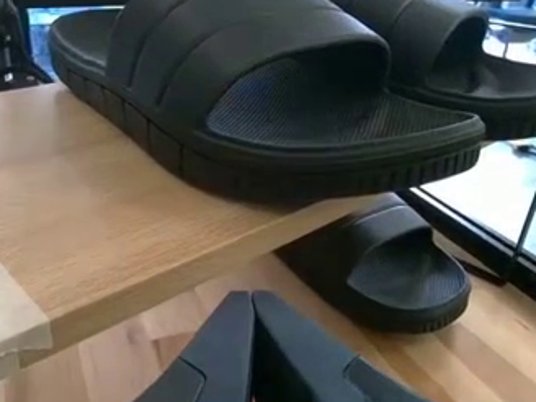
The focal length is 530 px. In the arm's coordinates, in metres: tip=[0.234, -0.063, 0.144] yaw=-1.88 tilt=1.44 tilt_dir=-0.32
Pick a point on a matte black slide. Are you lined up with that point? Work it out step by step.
Matte black slide: at (232, 71)
Spot straight below the gripper: (249, 377)
Offset right in the image: about -0.003 m
Offset up in the image: about 0.089 m
Image right, in the arm's axes = (cos(yaw), sin(yaw)) = (cos(-1.88), sin(-1.88)) = (-0.304, -0.953)
Image up, in the arm's axes = (-sin(yaw), cos(yaw)) = (0.953, -0.304)
Move = offset right * image right + offset up * image up = -0.003 * (-0.304, -0.953) + 0.089 * (0.953, -0.304) = (0.086, -0.024) m
New position = tip + move = (0.234, -0.063) + (0.086, -0.024) = (0.320, -0.087) m
Distance to move = sqrt(0.086^2 + (-0.024)^2) = 0.089 m
Lined up (within 0.02 m)? 0.089 >= 0.02, so no
